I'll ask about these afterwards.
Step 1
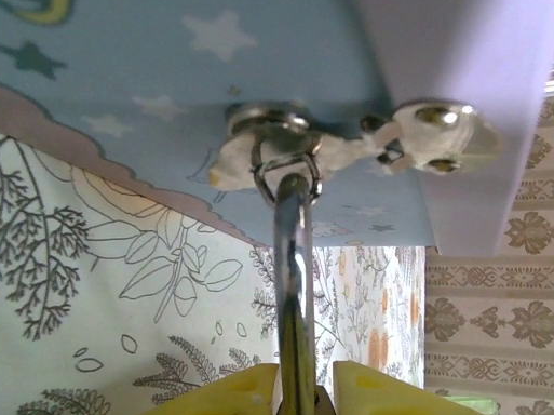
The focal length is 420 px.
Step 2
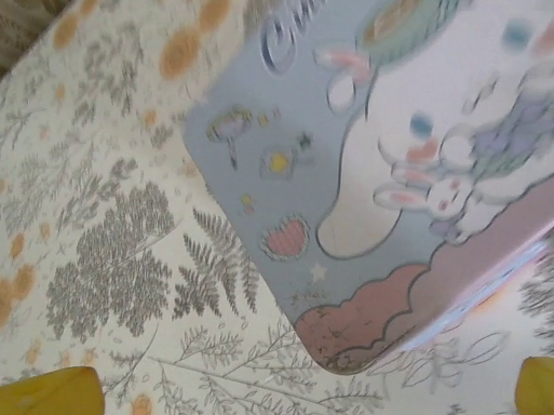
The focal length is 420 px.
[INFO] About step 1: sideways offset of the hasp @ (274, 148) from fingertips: Left by 0.005 m.
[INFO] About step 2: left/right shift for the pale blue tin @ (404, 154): Right by 0.030 m.
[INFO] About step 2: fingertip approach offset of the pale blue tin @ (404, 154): 0.056 m.
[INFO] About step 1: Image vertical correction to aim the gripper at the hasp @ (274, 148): Up.
